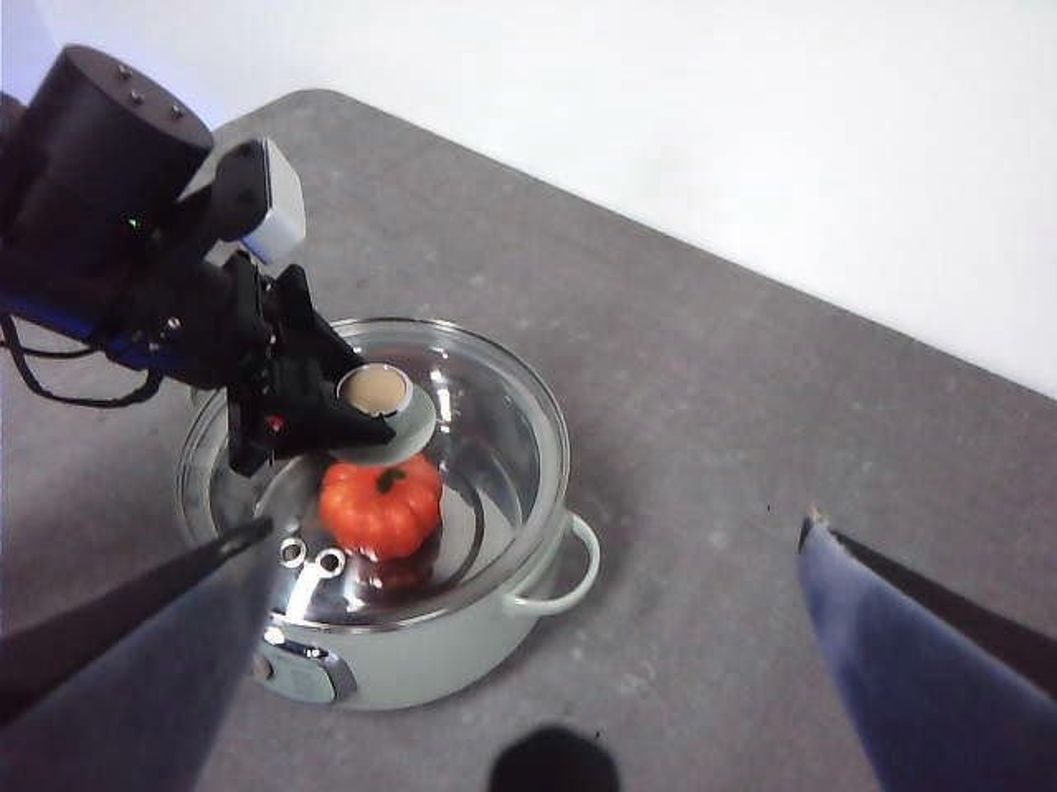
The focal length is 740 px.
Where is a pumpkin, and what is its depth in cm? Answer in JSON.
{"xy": [382, 507], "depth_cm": 47.3}
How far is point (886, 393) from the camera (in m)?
0.71
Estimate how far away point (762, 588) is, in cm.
57.5
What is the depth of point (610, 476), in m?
0.63
